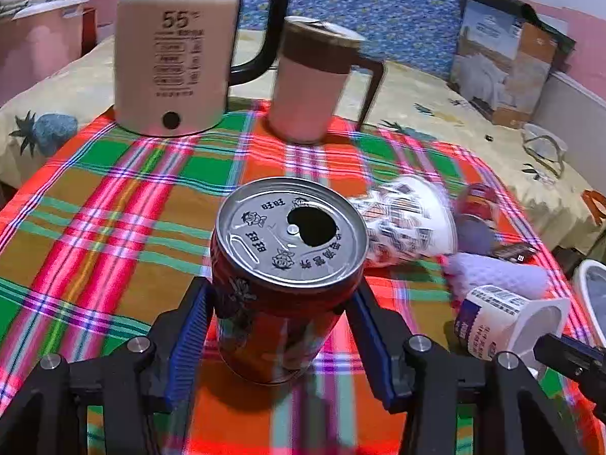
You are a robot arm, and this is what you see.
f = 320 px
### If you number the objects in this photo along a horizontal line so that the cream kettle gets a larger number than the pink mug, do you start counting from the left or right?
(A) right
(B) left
A

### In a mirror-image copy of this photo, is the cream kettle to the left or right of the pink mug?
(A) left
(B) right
B

